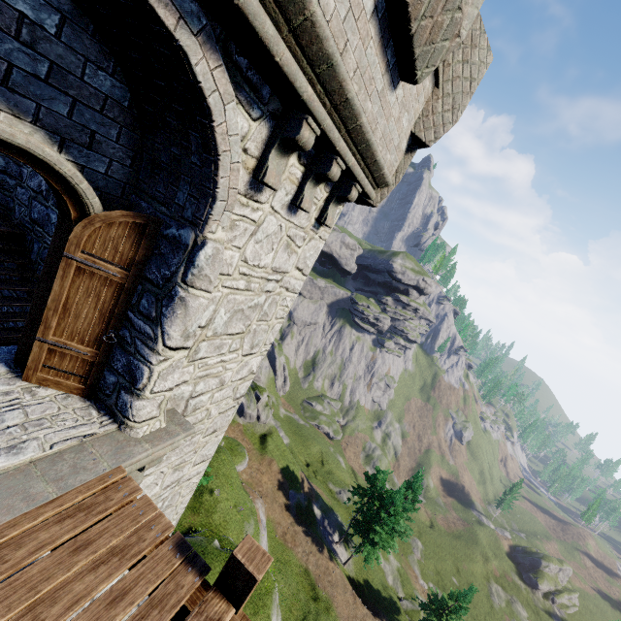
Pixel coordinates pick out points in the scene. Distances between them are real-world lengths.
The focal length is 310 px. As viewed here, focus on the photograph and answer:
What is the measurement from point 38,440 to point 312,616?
39.1 metres

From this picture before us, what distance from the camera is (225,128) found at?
9.55 ft

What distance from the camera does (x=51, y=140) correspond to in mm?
2984

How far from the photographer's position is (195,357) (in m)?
4.67

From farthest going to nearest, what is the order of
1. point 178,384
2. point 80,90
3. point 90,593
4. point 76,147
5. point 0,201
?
point 0,201
point 178,384
point 76,147
point 80,90
point 90,593

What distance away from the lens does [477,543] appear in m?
65.4

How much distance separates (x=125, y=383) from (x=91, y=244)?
1752 mm

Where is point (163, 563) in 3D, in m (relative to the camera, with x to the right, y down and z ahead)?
(-1.40, 2.41, 2.96)

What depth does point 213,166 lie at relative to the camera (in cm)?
312

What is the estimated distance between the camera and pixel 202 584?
301 centimetres

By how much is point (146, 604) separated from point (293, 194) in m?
4.72

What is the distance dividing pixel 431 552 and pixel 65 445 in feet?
240

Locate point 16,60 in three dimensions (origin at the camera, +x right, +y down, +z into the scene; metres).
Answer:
(-2.41, -2.05, 2.54)

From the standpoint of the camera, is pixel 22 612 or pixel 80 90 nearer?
pixel 22 612

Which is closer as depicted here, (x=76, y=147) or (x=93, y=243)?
(x=76, y=147)

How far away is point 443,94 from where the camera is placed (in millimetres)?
5461

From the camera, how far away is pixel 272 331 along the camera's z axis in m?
6.48

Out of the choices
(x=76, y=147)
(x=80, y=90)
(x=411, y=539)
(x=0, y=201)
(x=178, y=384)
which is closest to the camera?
(x=80, y=90)

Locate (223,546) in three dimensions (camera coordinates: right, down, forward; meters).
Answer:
(-5.74, 15.61, 20.52)

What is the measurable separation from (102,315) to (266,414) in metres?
43.5

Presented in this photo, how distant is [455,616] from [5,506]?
47922 millimetres

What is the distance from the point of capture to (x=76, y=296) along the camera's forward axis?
3.76 metres
